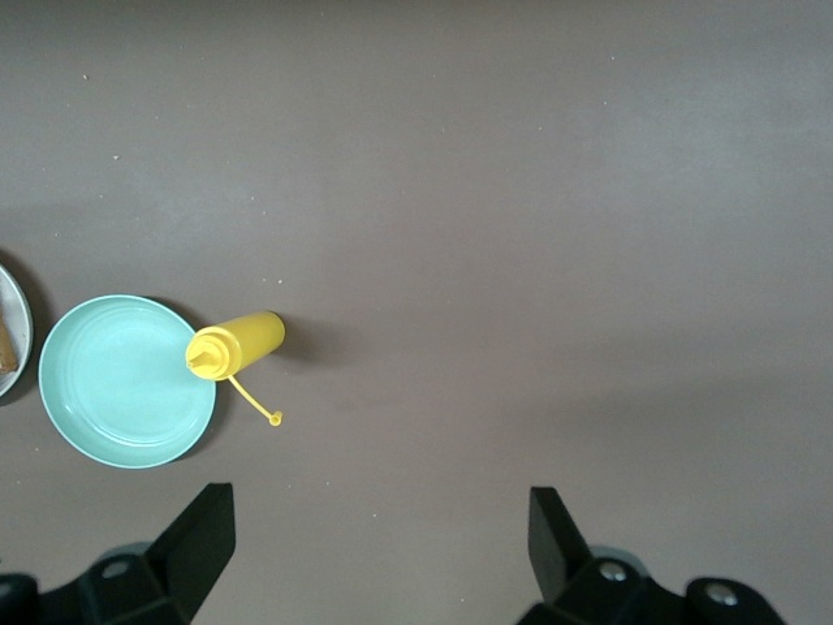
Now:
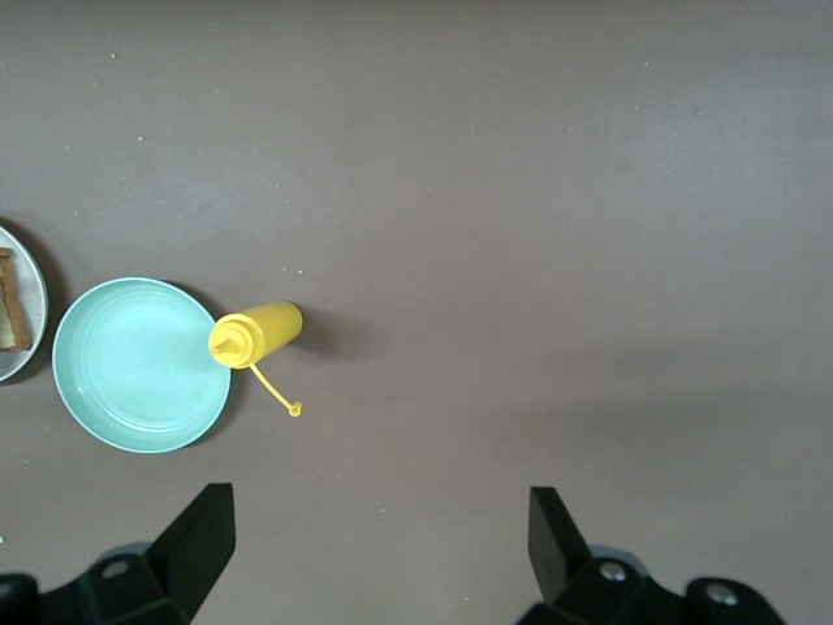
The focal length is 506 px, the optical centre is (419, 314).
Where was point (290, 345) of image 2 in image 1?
[273, 355]
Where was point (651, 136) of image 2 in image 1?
[622, 129]
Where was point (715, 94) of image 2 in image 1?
[683, 85]
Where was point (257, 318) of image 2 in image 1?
[234, 330]
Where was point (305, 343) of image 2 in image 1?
[288, 351]
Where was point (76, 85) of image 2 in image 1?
[49, 107]
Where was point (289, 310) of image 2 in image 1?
[270, 320]
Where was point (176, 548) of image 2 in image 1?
on the gripper
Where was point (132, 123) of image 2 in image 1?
[107, 142]
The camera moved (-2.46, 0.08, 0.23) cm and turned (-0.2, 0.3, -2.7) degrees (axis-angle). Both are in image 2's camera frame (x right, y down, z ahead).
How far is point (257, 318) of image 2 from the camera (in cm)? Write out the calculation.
Match in image 1: (234, 330)
Lens distortion: small
Corrected for the turn = (234, 330) rotated by (0.2, -0.3, 2.7) degrees = (230, 319)
Shift in x = 230 − 257 = -27 px
Pixels from centre = 230 − 419 = -189 px
Depth = (focal length × move right − pixels from centre × move ahead) ÷ shift = (506 × (-2.46) − (-189) × 0.23) ÷ (-27) = (-1244.76 − (-43.47)) ÷ (-27) = -1201.29 ÷ (-27) = 44.5 cm
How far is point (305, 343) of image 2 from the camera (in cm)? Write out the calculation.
Match in image 1: (288, 351)
Lens distortion: small
Corrected for the turn = (288, 351) rotated by (0.2, -0.3, 2.7) degrees = (284, 343)
Shift in x = 284 − 305 = -21 px
Pixels from centre = 284 − 419 = -135 px
Depth = (focal length × move right − pixels from centre × move ahead) ÷ shift = (506 × (-2.46) − (-135) × 0.23) ÷ (-21) = (-1244.76 − (-31.05)) ÷ (-21) = -1213.71 ÷ (-21) = 57.8 cm
